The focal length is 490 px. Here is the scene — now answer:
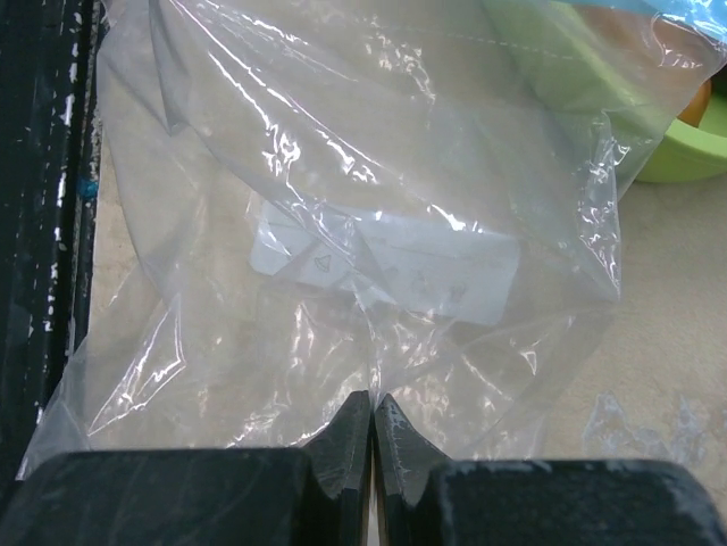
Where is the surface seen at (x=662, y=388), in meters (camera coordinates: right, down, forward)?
(0.145, 0.056, 0.232)

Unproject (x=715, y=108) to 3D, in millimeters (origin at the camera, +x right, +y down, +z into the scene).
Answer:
(191, -89, 259)

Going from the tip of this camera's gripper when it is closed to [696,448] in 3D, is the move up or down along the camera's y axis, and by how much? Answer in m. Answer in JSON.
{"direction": "down", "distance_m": 0.045}

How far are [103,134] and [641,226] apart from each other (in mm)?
288

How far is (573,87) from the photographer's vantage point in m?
0.21

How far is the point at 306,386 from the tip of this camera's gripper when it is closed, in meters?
0.09

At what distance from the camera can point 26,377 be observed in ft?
0.77

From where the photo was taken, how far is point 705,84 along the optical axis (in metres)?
0.21

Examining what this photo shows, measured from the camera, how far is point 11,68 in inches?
10.69

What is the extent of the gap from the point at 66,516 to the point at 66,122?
28.8 cm

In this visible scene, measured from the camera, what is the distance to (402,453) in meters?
0.09

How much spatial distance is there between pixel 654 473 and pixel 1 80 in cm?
34.0

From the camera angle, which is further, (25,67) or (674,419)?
(25,67)

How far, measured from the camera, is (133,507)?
3.2 centimetres

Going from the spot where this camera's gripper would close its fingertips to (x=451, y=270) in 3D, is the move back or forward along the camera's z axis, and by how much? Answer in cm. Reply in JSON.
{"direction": "forward", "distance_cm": 8.3}

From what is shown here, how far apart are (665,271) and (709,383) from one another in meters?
0.06

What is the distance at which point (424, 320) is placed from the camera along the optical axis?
22.9 centimetres

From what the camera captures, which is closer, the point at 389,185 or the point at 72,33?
the point at 389,185

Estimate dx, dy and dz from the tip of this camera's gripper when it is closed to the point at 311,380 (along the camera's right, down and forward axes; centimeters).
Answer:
(-2.6, 1.2, 8.3)

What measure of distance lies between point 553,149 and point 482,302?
0.08 m

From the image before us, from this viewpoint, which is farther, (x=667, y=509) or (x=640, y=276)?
(x=640, y=276)

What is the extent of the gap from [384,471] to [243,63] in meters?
0.24

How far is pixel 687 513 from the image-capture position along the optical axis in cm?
3.0

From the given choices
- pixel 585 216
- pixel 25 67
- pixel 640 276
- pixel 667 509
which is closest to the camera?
pixel 667 509

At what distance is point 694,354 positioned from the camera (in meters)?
0.24

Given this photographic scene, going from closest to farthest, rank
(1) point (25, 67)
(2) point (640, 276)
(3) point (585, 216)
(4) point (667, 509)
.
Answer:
(4) point (667, 509)
(3) point (585, 216)
(2) point (640, 276)
(1) point (25, 67)

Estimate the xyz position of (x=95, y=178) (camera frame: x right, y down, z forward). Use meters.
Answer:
(-0.139, -0.049, 0.261)
